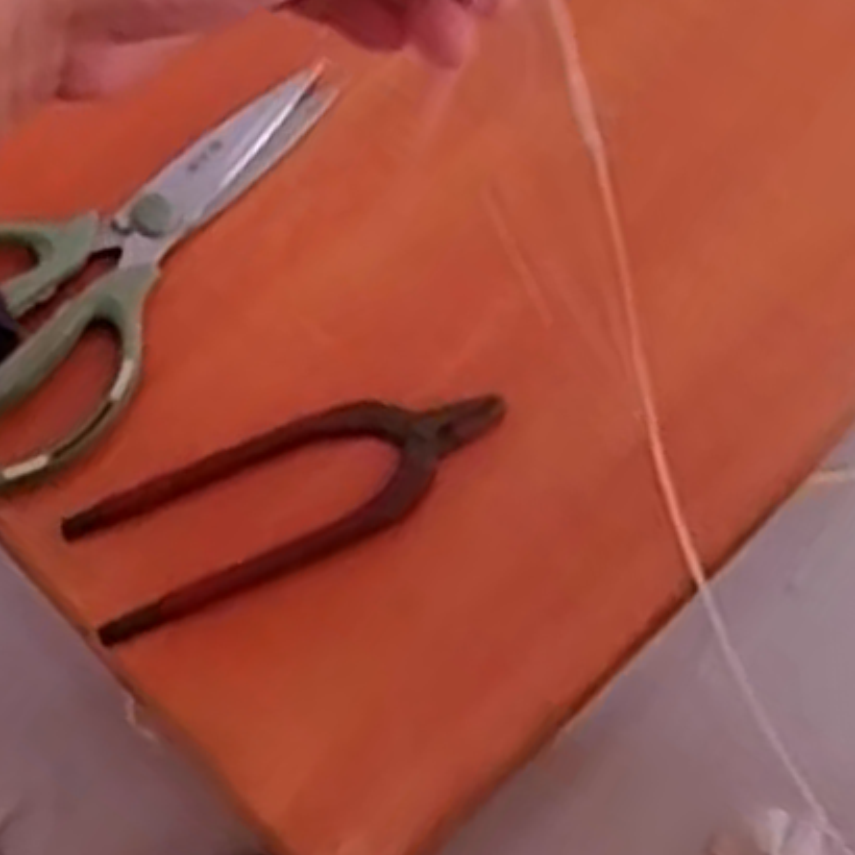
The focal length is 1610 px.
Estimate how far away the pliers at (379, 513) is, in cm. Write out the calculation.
Edge pixels: (100, 641), (504, 401)
Actual span across the line of sight ≈ 16.1 cm
Span in pixels = √((504 − 100)² + (641 − 401)²) = 470 px
Distance from the camera = focal length × actual span / span in pixels = 1610 × 16.1 / 470 = 55.2 cm
